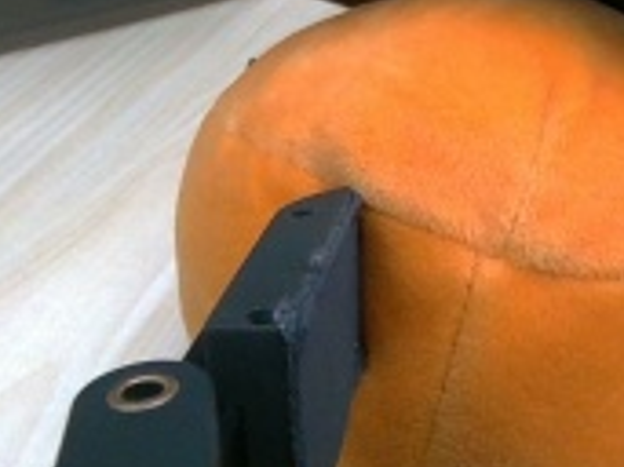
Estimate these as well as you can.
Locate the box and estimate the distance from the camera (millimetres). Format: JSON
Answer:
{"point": null, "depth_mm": null}
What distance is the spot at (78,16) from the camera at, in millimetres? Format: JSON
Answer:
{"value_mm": 302}
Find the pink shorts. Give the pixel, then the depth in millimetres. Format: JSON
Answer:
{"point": null, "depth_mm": null}
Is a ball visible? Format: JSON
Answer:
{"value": true}
